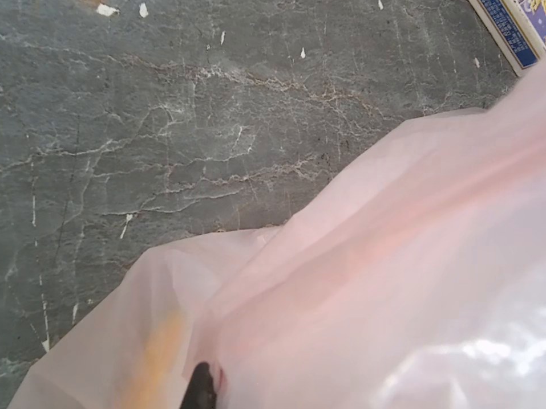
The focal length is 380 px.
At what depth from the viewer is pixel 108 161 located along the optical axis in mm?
130

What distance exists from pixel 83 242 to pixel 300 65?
115 mm

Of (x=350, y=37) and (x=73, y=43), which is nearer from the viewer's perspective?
(x=73, y=43)

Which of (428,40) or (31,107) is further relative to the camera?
(428,40)

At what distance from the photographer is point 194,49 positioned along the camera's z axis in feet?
0.49

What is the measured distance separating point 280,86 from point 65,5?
0.09 m

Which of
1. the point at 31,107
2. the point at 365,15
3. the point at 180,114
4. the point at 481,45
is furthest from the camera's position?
the point at 481,45

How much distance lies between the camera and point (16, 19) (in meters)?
0.12

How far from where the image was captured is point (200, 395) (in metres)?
0.08

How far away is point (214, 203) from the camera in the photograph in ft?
0.49

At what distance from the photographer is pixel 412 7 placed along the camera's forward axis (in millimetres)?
211

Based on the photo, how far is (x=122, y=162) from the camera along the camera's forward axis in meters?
0.13

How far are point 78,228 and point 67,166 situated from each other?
20mm

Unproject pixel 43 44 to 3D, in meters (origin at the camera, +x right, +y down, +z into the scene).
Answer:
(-0.081, -0.052, 0.121)

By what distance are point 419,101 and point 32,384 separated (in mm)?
205

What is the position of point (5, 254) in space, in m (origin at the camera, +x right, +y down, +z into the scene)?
(-0.086, 0.015, 0.113)

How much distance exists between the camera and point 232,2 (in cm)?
15.8
